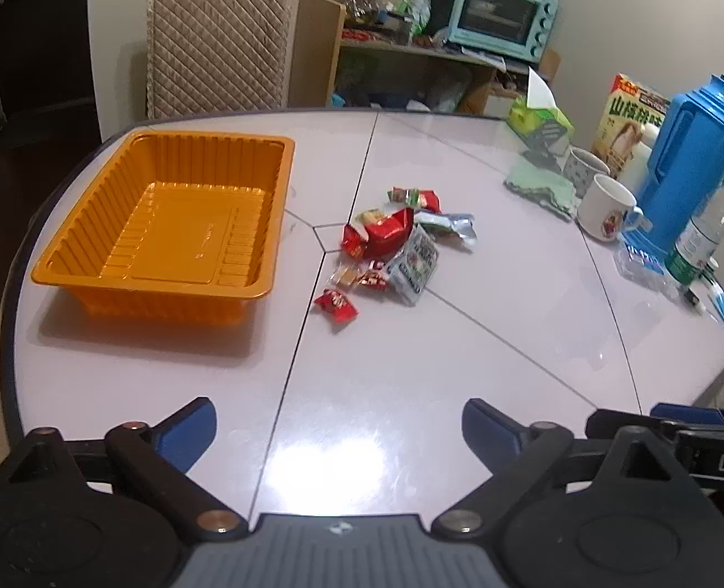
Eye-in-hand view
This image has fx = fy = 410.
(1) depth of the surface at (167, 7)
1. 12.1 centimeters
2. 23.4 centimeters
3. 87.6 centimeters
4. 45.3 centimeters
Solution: 3
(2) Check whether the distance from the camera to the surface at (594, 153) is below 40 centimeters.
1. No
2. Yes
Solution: 1
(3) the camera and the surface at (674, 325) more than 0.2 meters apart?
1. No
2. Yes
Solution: 2
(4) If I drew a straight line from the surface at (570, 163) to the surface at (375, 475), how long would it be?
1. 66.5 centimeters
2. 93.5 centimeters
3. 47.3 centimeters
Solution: 1
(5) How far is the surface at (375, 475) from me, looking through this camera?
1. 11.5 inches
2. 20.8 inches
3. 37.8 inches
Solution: 1
